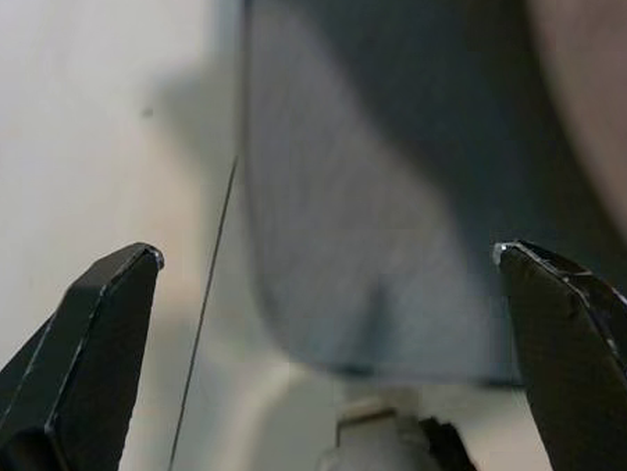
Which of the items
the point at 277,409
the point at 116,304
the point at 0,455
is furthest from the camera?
the point at 277,409

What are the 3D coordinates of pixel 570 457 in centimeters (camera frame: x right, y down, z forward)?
(3.9, 3.4, 8.9)

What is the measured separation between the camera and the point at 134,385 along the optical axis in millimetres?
97

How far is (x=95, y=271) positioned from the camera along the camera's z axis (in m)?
0.094

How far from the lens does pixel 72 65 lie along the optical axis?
661 millimetres

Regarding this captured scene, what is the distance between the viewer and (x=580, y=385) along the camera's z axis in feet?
0.276

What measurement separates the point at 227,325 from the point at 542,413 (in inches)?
21.00

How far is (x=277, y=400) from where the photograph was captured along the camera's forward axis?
23.69 inches

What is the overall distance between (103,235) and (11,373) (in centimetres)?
59.6

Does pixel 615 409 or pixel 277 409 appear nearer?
pixel 615 409

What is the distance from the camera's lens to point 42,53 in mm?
663

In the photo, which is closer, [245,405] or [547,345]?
[547,345]

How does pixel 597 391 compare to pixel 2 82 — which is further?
pixel 2 82

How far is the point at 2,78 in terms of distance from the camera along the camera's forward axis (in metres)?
0.661

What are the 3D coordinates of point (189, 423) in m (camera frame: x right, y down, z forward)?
(-0.132, 0.199, 0.609)

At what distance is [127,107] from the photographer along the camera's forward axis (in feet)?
2.132

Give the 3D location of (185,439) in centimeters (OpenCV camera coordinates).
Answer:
(-13.6, 21.6, 60.8)

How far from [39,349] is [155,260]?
36mm

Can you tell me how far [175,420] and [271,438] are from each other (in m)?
0.105

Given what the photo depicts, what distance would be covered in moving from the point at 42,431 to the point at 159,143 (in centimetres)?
60.9

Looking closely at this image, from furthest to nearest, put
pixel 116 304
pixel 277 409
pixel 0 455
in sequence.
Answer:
pixel 277 409
pixel 116 304
pixel 0 455

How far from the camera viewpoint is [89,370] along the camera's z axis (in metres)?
0.076

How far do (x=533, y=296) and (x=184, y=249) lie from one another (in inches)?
22.08
